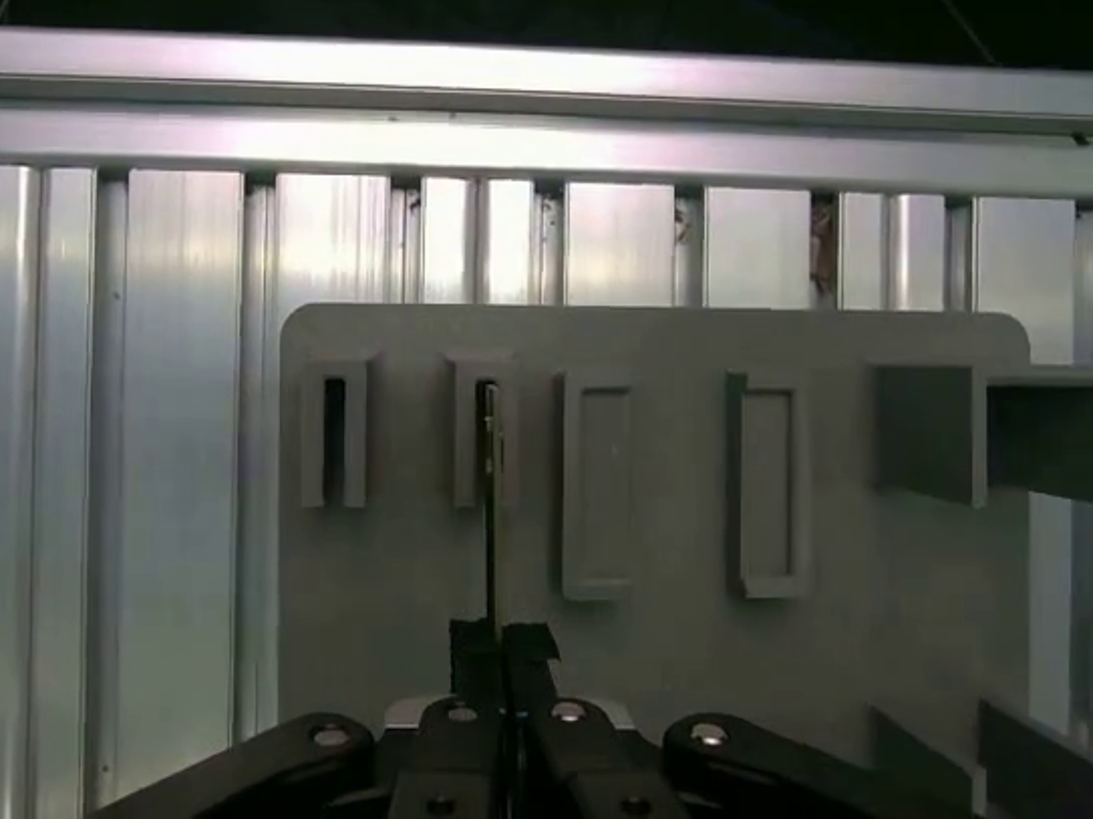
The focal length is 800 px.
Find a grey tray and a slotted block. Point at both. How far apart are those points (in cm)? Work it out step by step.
Grey tray: pixel (669, 657), depth ≈ 21.3 cm
Slotted block: pixel (465, 449), depth ≈ 19.5 cm
Offset across the image ≈ 8.0 cm
Depth offset = 21.3 - 19.5 = 1.8 cm
Total distance = √(offset across the image² + depth offset²) = √(8.0² + 1.8²) = 8.2 cm
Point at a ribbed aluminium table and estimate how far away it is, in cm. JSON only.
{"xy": [47, 457], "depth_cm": 21.4}
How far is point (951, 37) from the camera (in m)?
1.112
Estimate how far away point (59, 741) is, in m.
0.212
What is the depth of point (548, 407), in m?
0.212
